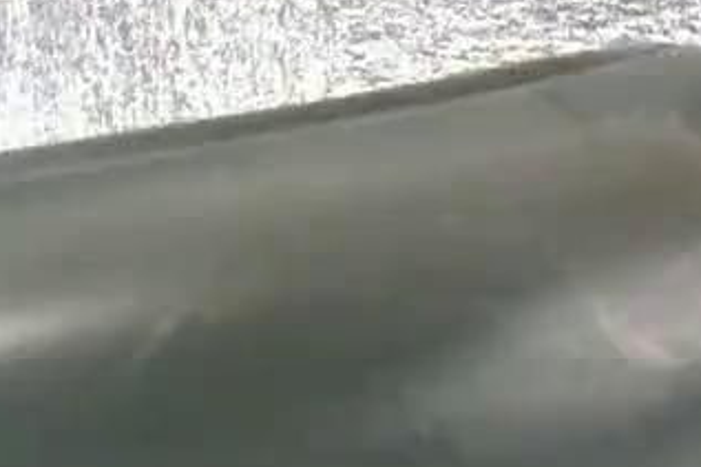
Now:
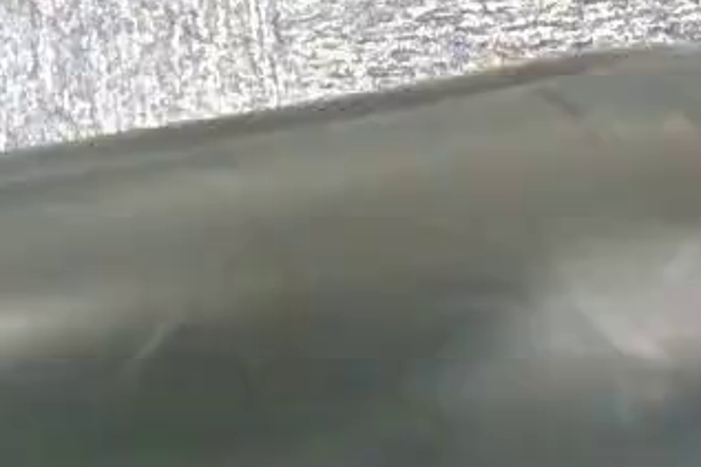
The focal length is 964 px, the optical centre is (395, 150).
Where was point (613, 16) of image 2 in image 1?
out of view
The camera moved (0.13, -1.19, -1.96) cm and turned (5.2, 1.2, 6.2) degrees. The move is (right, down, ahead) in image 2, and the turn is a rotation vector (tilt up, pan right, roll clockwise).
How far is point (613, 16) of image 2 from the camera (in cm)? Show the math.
Match in image 1: out of view, so can't triangulate
Depth ≈ 63.8 cm
